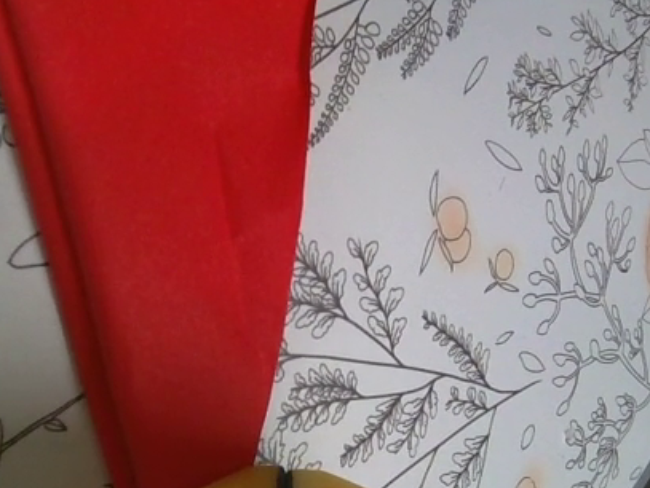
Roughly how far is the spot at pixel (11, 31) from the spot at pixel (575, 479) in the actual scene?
approx 16.0 cm
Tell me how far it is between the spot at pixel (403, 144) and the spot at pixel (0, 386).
Around 7.8 cm, point to point.
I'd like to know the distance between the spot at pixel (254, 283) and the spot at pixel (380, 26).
5.2 cm
